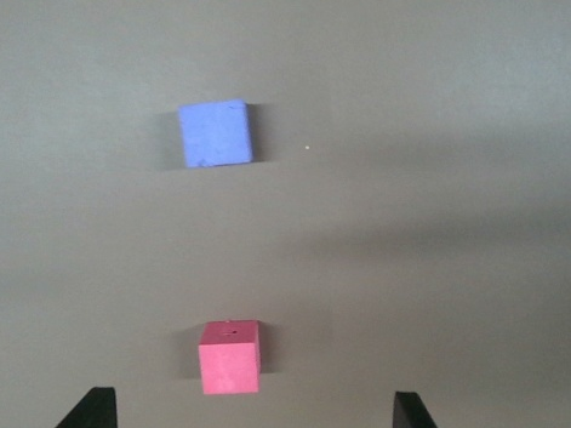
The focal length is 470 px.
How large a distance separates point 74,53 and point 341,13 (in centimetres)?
27.7

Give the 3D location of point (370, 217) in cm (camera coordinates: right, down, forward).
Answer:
(9.5, 0.5, 52.5)

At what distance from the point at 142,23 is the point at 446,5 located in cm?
31.1

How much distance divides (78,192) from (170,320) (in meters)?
0.18

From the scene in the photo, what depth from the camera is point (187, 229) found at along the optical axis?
1.719 ft

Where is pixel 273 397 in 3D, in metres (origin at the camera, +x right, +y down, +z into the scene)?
(-0.015, 0.224, 0.561)

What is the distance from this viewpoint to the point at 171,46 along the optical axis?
0.49 metres

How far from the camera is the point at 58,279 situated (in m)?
0.53

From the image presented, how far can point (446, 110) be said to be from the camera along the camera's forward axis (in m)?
0.51

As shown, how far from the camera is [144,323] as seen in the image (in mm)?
542

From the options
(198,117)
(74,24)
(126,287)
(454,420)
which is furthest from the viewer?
(454,420)

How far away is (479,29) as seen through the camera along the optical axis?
19.45 inches

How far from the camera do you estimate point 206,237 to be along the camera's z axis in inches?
20.69

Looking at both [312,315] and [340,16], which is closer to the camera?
[340,16]

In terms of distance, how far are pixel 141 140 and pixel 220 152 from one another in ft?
0.35

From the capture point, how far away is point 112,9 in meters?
0.48

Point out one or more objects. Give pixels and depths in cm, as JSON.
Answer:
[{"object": "blue-purple cube", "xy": [215, 133], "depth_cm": 45.0}, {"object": "red-pink cube", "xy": [229, 358], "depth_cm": 49.3}]

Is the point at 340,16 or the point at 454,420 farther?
the point at 454,420
